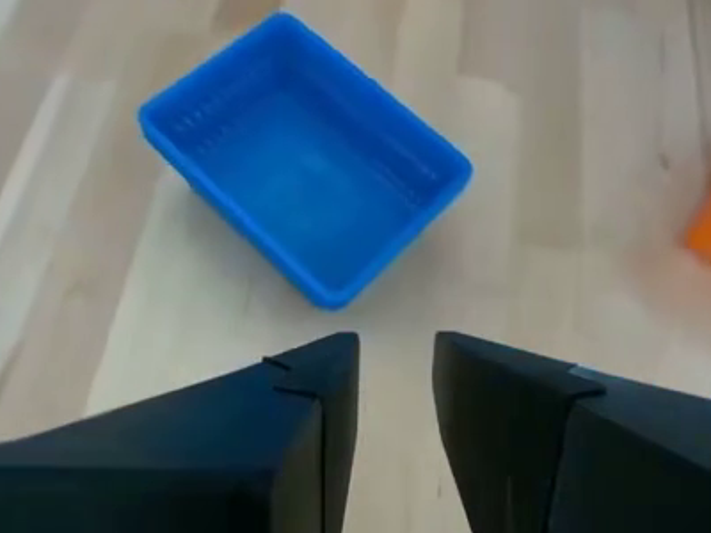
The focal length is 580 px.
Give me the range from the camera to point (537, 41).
47.4cm
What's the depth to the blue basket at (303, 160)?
38.2cm
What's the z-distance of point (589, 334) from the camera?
38.2cm
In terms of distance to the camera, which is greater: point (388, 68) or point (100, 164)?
Point (388, 68)
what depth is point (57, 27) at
42.2cm
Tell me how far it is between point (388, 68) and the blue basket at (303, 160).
11.9cm
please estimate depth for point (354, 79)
34.6cm
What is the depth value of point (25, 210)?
36.6cm
